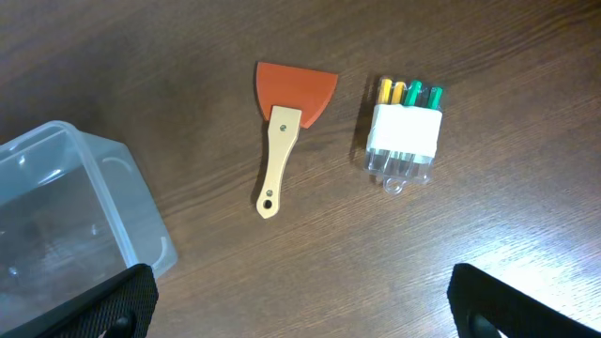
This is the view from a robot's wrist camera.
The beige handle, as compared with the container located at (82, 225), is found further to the right in the image.
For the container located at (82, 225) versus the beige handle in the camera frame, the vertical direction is down.
